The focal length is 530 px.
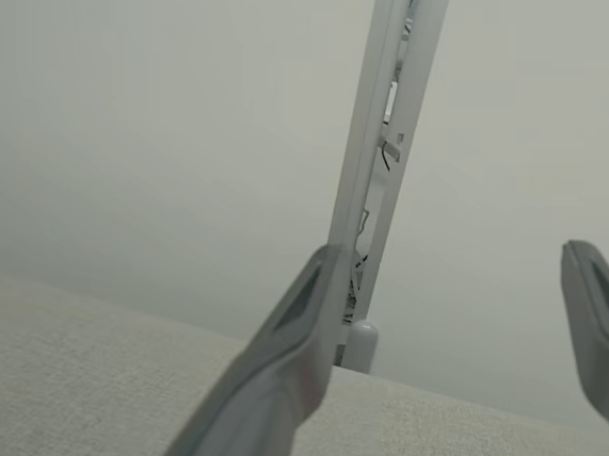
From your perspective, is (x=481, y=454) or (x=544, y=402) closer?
(x=481, y=454)

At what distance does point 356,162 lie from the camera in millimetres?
635

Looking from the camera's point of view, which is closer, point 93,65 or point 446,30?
point 446,30

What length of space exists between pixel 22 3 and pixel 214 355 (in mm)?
495

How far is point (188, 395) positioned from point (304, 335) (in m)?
0.31

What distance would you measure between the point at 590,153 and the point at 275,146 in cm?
36.7

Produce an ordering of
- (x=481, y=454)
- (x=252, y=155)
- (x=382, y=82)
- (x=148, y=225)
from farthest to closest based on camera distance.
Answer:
(x=148, y=225) → (x=252, y=155) → (x=382, y=82) → (x=481, y=454)

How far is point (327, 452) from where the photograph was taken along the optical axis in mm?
341

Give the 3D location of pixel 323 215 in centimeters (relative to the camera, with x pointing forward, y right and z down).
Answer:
(66.8, 2.4, -1.5)

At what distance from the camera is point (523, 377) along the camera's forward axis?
26.28 inches

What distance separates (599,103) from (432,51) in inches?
7.67

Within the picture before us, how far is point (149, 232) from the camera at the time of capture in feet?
2.43

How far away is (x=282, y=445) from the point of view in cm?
7.9

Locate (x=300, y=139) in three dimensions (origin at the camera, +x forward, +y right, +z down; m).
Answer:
(0.641, -0.004, -0.105)

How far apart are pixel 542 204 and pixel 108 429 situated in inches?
18.61

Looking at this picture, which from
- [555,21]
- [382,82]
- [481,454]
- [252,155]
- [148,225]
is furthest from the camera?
[148,225]

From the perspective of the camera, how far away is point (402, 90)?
591 millimetres

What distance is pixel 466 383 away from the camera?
0.70 meters

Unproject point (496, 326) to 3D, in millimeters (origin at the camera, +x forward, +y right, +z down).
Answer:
(655, 245, 130)

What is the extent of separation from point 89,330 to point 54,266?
40.4 cm

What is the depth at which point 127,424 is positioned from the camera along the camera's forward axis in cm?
34.4

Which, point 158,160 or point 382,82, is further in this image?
point 158,160

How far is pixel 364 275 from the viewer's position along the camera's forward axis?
2.251ft
